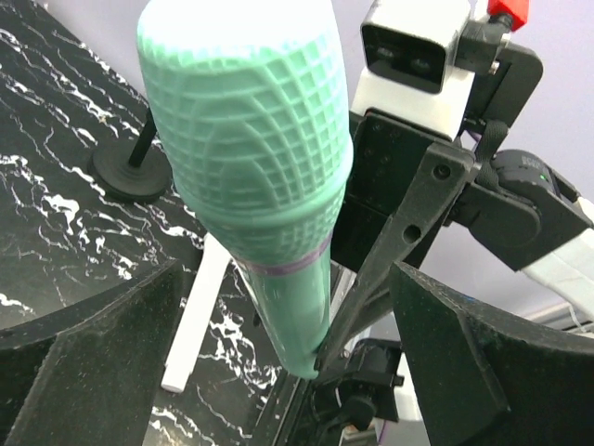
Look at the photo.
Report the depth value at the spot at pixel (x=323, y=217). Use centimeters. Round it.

The depth is 9 cm.

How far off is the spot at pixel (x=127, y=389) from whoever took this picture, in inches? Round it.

Depth: 4 in.

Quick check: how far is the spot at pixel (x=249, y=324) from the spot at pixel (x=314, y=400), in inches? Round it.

Best guess: 5 in.

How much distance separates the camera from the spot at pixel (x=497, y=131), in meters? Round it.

About 0.23 m.

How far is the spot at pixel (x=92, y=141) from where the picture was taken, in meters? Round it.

0.52 m or so.

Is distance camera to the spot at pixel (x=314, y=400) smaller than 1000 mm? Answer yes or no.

Yes

